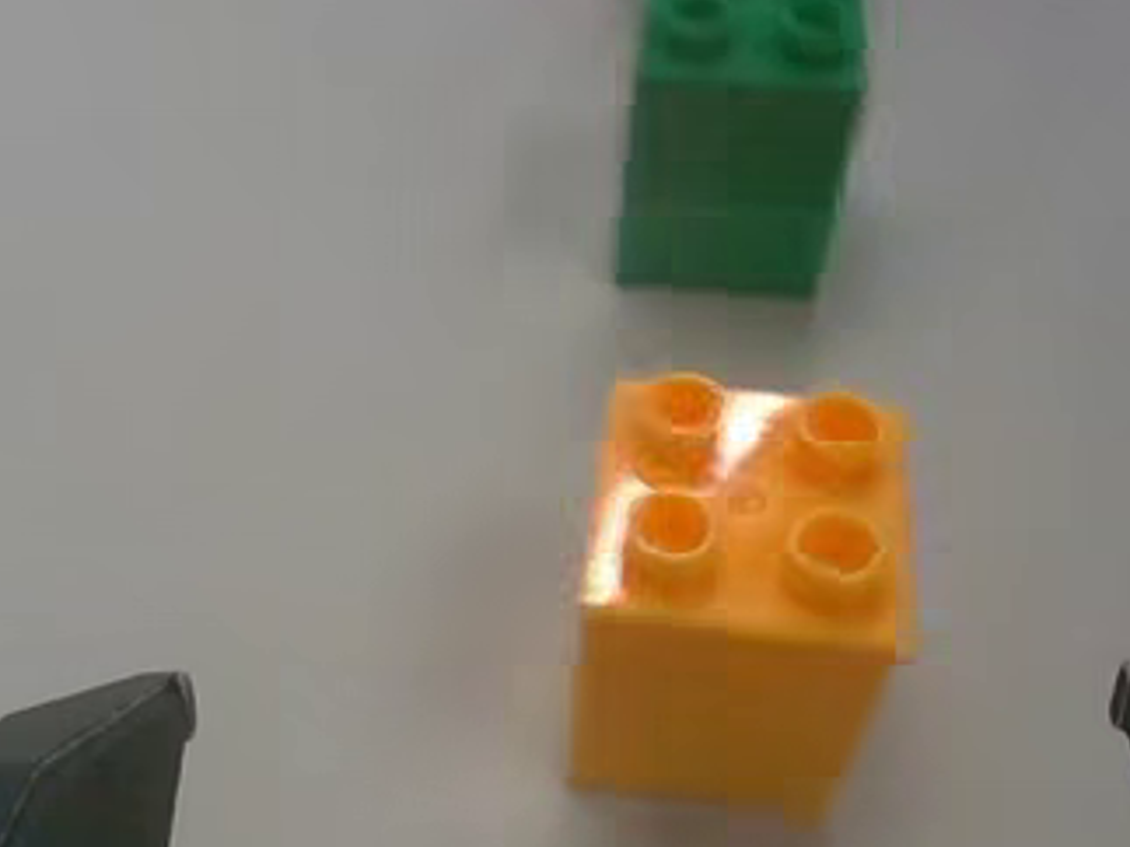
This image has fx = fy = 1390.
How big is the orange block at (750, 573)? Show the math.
Real span ~ 4.5 cm
Opposite edges: (728, 799), (768, 392)
Span in the image = sqrt((768 - 728)**2 + (799 - 392)**2) = 409 px
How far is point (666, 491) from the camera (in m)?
0.134
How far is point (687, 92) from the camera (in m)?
0.182
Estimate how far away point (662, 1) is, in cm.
18.5
